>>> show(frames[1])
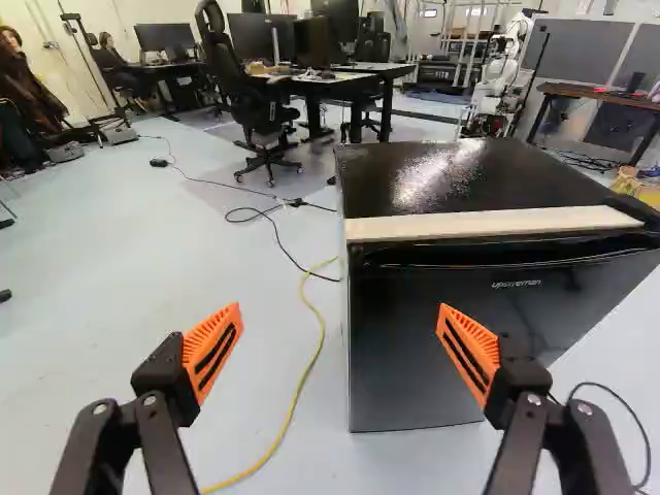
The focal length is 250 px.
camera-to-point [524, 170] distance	0.47 m
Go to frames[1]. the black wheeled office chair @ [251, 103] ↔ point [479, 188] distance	2.03 m
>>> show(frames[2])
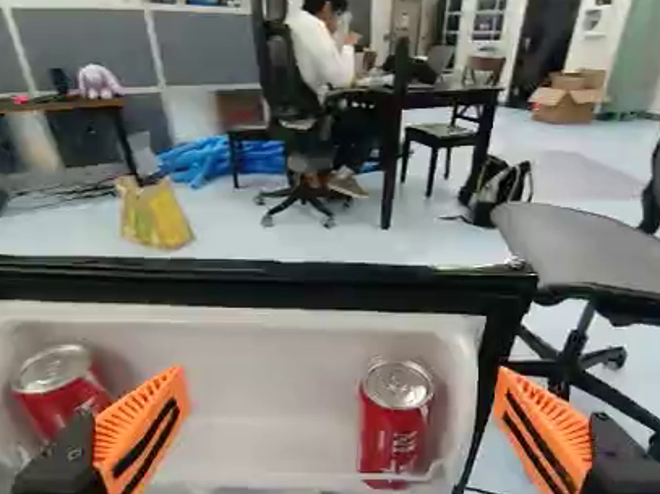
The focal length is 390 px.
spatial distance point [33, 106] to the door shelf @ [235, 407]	3.01 m
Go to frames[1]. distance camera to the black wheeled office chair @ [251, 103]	1.88 m
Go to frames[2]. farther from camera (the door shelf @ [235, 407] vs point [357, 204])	Point [357, 204]
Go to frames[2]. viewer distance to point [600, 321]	1.54 m
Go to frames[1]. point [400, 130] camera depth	3.49 m
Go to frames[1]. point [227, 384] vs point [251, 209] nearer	Point [227, 384]
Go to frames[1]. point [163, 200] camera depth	2.11 m
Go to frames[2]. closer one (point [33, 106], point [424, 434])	Point [424, 434]
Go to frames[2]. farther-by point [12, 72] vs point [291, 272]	2.49 m
